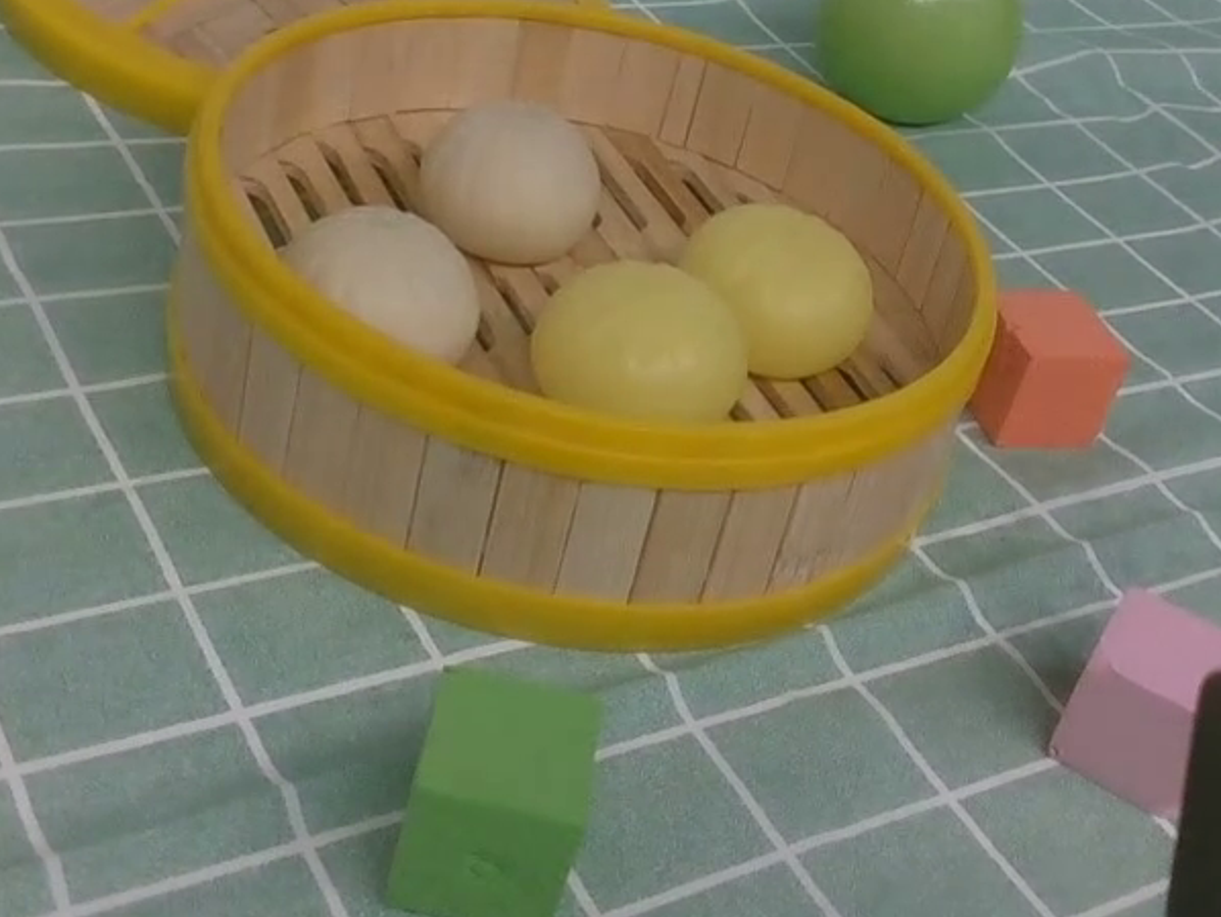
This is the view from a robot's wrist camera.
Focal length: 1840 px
Q1. Is the pink cube at pixel x=1130, y=701 closer to the image's left edge than to its right edge?
A1. no

Q2. Pulling the pink cube at pixel x=1130, y=701 to centre it in the picture: is the leading edge its right or left side?
A2. left

